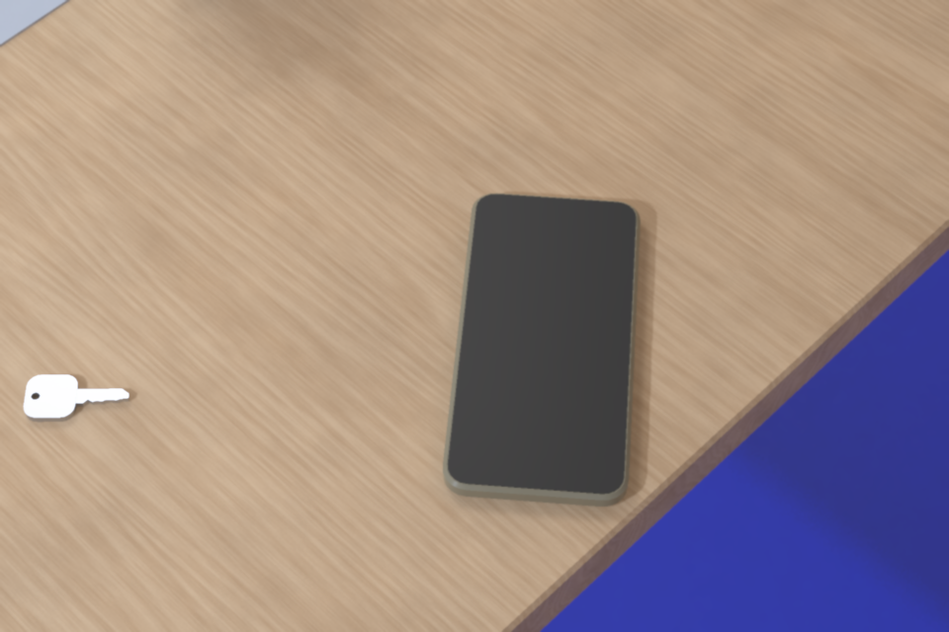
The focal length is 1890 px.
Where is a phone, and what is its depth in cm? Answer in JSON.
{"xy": [545, 352], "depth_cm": 79.3}
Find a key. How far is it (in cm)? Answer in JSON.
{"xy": [63, 398], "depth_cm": 78.4}
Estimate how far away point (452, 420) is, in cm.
77.3
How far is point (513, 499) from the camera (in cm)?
75.8
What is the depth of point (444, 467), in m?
0.761
